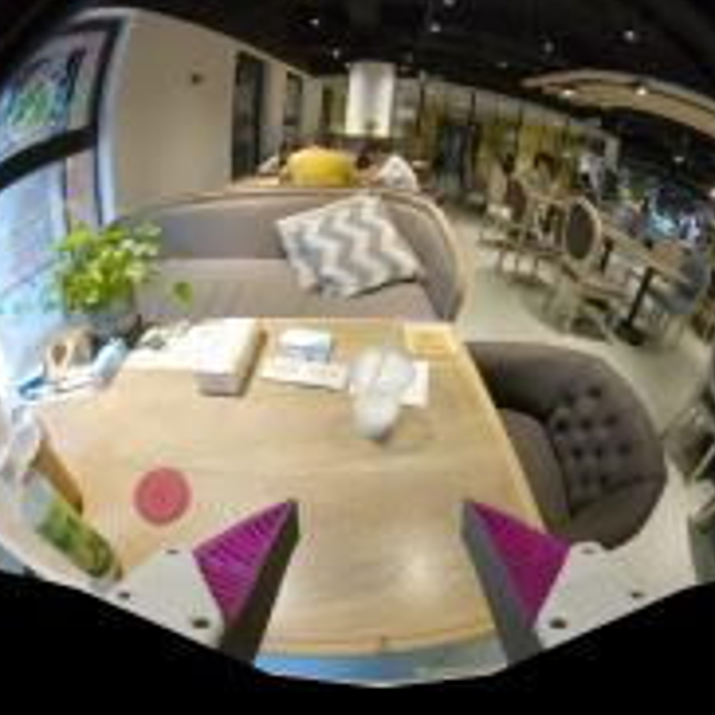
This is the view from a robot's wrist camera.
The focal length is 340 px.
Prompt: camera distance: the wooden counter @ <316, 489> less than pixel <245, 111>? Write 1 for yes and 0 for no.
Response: 1

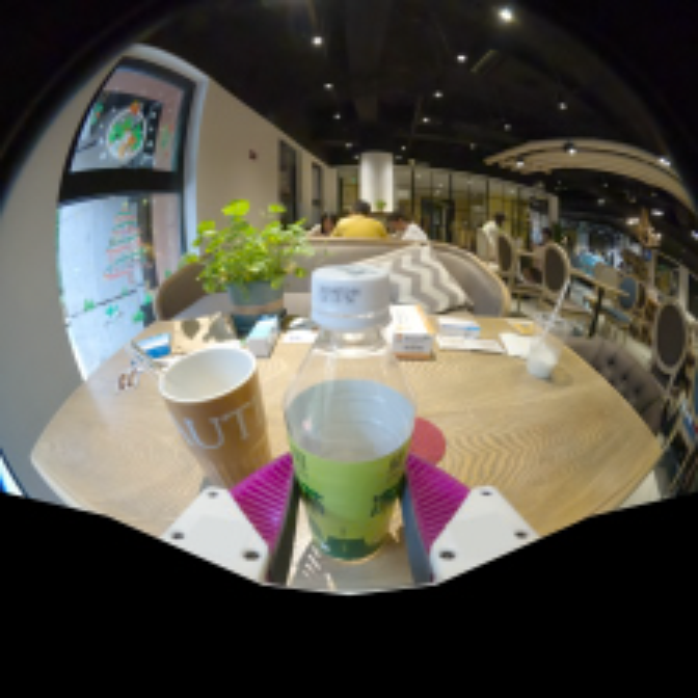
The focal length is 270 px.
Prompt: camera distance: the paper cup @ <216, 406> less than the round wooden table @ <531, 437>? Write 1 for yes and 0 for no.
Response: 1

